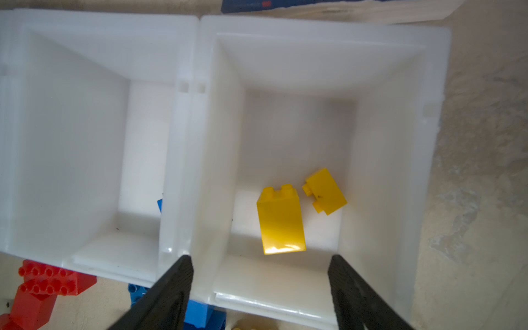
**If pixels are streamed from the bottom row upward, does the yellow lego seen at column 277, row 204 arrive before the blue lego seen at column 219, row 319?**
No

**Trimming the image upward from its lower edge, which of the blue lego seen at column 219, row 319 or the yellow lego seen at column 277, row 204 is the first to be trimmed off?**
The blue lego

